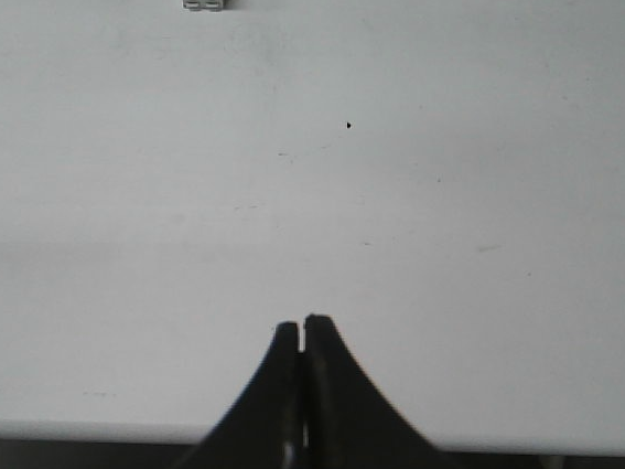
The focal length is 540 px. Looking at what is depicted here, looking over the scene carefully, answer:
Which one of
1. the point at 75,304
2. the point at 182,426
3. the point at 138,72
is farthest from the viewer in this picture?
the point at 138,72

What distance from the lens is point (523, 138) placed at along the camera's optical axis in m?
0.418

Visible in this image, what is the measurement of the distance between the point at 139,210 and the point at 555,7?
1.291 ft

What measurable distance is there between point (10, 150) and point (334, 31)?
0.275 meters

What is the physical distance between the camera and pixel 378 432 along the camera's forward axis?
0.242ft

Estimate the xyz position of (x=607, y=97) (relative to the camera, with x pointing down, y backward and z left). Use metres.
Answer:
(-0.109, -0.437, -0.234)

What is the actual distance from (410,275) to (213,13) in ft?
0.932

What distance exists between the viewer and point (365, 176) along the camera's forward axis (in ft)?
1.313

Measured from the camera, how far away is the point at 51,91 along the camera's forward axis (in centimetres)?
42.7

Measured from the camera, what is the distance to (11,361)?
13.29 inches

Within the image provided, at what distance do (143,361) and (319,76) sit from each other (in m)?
0.255

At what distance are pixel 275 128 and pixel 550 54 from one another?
240 mm

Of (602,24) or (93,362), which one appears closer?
(93,362)

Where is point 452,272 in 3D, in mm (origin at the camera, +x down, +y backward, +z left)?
(25, -370, -94)

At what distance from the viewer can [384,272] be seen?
36.9 centimetres

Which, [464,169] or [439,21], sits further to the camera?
[439,21]

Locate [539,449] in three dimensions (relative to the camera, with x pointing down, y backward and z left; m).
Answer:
(0.126, -0.329, -0.133)

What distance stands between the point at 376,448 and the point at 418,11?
467 millimetres

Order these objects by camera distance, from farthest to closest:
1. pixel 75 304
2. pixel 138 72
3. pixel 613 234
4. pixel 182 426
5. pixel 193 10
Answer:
pixel 193 10, pixel 138 72, pixel 613 234, pixel 75 304, pixel 182 426

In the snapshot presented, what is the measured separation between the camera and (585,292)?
367mm

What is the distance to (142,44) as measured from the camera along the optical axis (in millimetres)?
450

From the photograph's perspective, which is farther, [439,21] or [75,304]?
[439,21]

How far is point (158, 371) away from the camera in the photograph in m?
0.338
